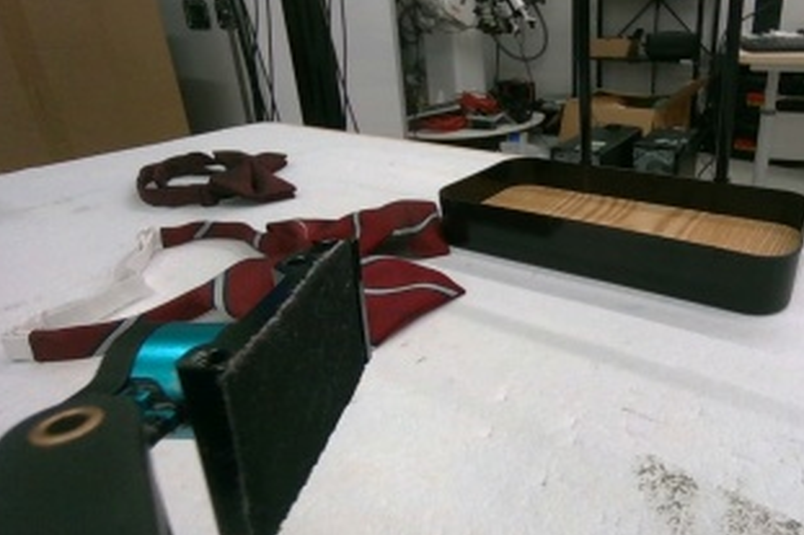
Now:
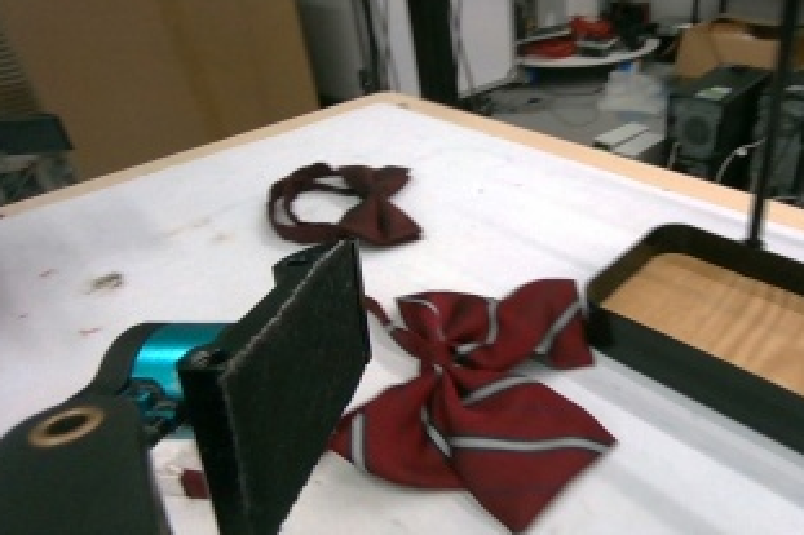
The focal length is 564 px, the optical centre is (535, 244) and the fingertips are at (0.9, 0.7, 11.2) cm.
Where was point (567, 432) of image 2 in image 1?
[419, 281]
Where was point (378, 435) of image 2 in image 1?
[238, 290]
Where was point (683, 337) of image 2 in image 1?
[533, 210]
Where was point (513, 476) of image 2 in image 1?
[369, 310]
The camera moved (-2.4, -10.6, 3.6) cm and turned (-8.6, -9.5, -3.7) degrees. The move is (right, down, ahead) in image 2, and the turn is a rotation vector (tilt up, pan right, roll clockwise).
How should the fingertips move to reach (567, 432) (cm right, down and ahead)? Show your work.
Same point in image 1: (419, 281)
Lens distortion: small
Without the rotation = (419, 281) rotated by (8.6, 9.5, 3.7) degrees = (515, 192)
Shift in y = 192 − 432 = -240 px
Pixels from centre = 192 − 244 = -52 px
Depth = (focal length × move down − pixels from centre × move ahead) / shift = (564 × (-10.6) − (-52) × 3.6) / (-240) = (-5978.4 − (-187.2)) / (-240) = -5791.2 / (-240) = 24.1 cm
Right of the camera = (x − centre x) × depth / focal length = (567 − 535) × 24.1 / 564 = 1.4 cm
Down from the camera = (y − centre y) × depth / focal length = (432 − 244) × 24.1 / 564 = 8.0 cm
From the fingertips = (right, down, depth) − fingertips = (1.4, 8.0, 24.1) − (0.9, 0.7, 11.2) = (0.5, 7.3, 12.9) cm
Would closing now pinch that exact spot? no
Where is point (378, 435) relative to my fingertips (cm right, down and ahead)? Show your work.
Same point in image 1: (238, 290)
Lens distortion: small
Without the rotation = (238, 290) rotated by (8.6, 9.5, 3.7) degrees = (349, 190)
Shift in y = 190 − 435 = -245 px
Pixels from centre = 190 − 244 = -54 px
Depth = (focal length × move down − pixels from centre × move ahead) / shift = (564 × (-10.6) − (-54) × 3.6) / (-245) = (-5978.4 − (-194.4)) / (-245) = -5784 / (-245) = 23.6 cm
Right of the camera = (x − centre x) × depth / focal length = (378 − 535) × 23.6 / 564 = -6.6 cm
Down from the camera = (y − centre y) × depth / focal length = (435 − 244) × 23.6 / 564 = 8.0 cm
From the fingertips = (right, down, depth) − fingertips = (-6.6, 8.0, 23.6) − (0.9, 0.7, 11.2) = (-7.5, 7.3, 12.4) cm
Would closing now pinch that exact spot? no
